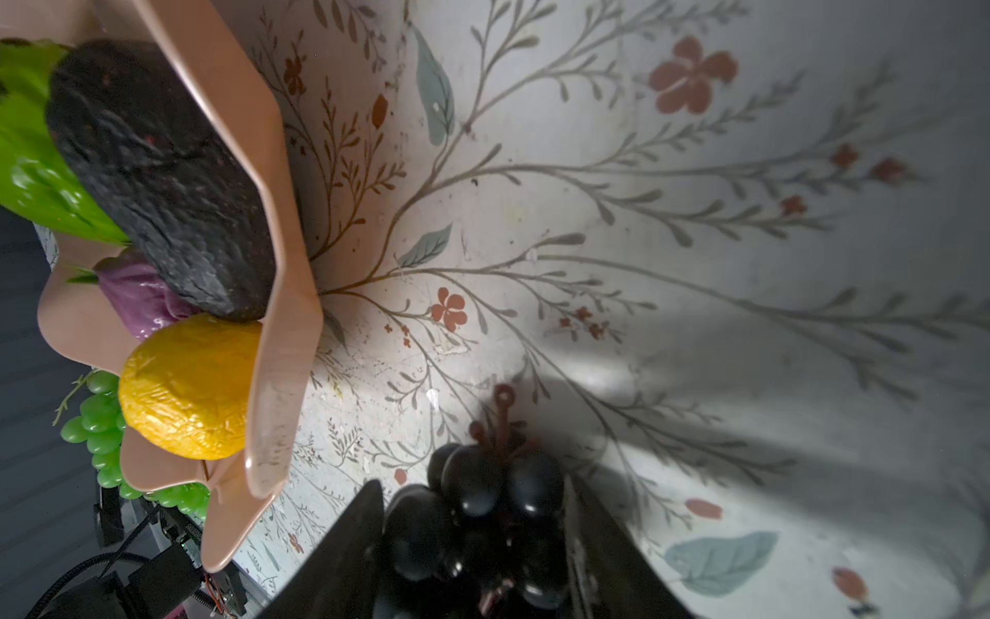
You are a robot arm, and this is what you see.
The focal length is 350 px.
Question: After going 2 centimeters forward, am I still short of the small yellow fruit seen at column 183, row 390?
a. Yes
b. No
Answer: a. Yes

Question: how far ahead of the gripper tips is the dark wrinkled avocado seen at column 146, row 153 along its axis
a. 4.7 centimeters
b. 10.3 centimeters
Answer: a. 4.7 centimeters

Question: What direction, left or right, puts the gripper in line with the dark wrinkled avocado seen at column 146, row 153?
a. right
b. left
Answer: b. left

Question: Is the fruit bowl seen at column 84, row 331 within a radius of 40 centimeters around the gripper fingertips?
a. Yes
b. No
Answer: a. Yes

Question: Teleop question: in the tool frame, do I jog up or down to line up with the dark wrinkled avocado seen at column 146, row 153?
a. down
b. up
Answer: b. up

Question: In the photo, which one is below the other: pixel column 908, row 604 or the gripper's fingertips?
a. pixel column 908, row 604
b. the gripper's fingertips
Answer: a. pixel column 908, row 604

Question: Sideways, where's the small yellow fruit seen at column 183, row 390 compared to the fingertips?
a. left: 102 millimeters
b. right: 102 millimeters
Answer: a. left: 102 millimeters

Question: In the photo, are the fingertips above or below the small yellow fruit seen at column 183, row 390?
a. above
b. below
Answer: b. below

